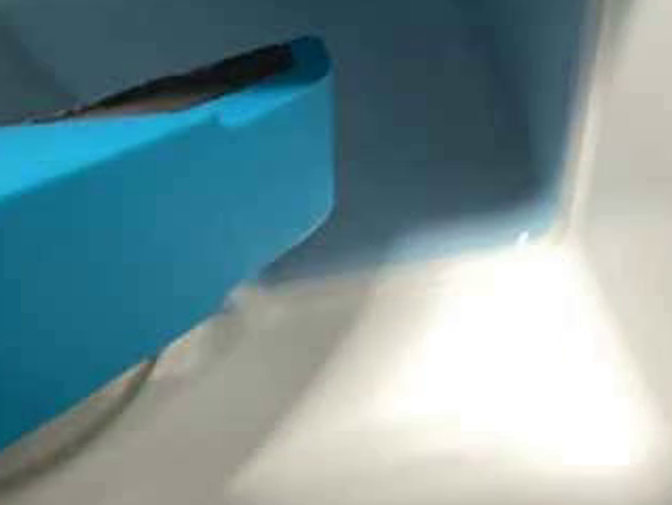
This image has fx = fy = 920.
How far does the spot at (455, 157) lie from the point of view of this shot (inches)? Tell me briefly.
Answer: The depth of the spot at (455, 157) is 8.4 in.
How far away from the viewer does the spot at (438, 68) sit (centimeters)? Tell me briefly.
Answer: The range from the camera to the spot at (438, 68) is 23.7 cm.
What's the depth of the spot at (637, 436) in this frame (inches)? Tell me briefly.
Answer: Looking through the camera, the spot at (637, 436) is about 6.5 in away.
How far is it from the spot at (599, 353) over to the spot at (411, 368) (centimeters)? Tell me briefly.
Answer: The estimated distance from the spot at (411, 368) to the spot at (599, 353) is 3.7 cm.
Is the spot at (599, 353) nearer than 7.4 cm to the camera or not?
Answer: No.
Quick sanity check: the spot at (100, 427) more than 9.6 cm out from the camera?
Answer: Yes.
